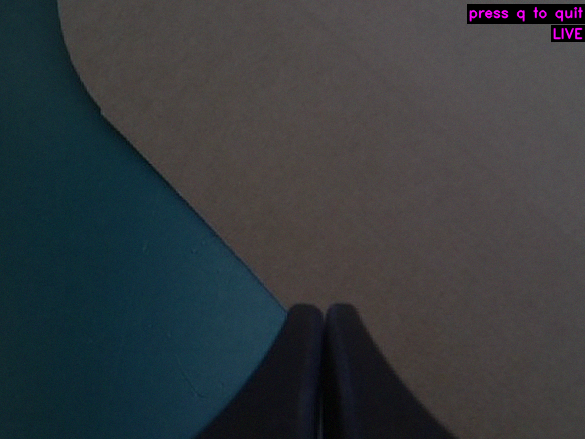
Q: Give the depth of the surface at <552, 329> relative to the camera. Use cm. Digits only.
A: 23.7
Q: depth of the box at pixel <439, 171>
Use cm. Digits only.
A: 25.8
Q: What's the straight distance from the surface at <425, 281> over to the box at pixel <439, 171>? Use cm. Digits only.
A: 4.9
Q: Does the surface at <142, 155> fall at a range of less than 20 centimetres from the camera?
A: no
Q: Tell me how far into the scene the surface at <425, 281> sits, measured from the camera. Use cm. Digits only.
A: 24.5
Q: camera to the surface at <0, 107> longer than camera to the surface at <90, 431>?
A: yes
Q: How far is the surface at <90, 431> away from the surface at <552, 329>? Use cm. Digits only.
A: 18.5
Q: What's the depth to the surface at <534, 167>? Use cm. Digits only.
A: 25.7
